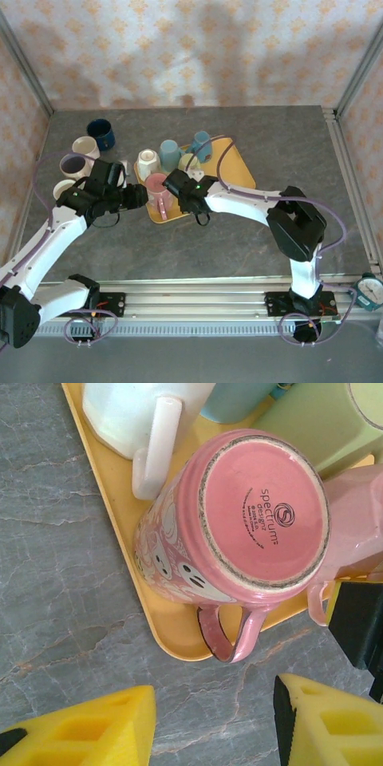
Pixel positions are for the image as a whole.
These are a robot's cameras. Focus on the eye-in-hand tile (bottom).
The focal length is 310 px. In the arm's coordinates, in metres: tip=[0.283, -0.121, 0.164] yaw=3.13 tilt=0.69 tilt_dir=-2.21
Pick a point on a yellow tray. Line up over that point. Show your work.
Yellow tray: at (114, 511)
Going straight down, the gripper lands at: (126, 640)
Gap right in the image ≈ -0.010 m
Gap up in the image ≈ 0.095 m
Image right, in the arm's axes = (cos(yaw), sin(yaw)) = (cos(3.13), sin(3.13)) = (-1.000, 0.012)
Image up, in the arm's axes = (-sin(yaw), cos(yaw)) = (-0.012, -1.000)
Move = gap right * image right + gap up * image up = -0.010 * (-1.000, 0.012) + 0.095 * (-0.012, -1.000) = (0.009, -0.095) m
Goal = tip + move = (0.283, -0.121) + (0.009, -0.095) = (0.292, -0.216) m
Distance to move = sqrt(0.009^2 + (-0.095)^2) = 0.095 m
Already lined up (within 0.02 m)? 0.095 >= 0.02, so no
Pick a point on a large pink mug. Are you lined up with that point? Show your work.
Large pink mug: at (261, 519)
Going straight down, the gripper lands at: (126, 640)
Gap right in the image ≈ 0.043 m
Gap up in the image ≈ 0.066 m
Image right, in the arm's axes = (cos(yaw), sin(yaw)) = (cos(3.13), sin(3.13)) = (-1.000, 0.012)
Image up, in the arm's axes = (-sin(yaw), cos(yaw)) = (-0.012, -1.000)
Move = gap right * image right + gap up * image up = 0.043 * (-1.000, 0.012) + 0.066 * (-0.012, -1.000) = (-0.044, -0.065) m
Goal = tip + move = (0.283, -0.121) + (-0.044, -0.065) = (0.239, -0.186) m
Distance to move = sqrt((-0.044)^2 + (-0.065)^2) = 0.078 m
Lined up (within 0.02 m)? 0.078 >= 0.02, so no
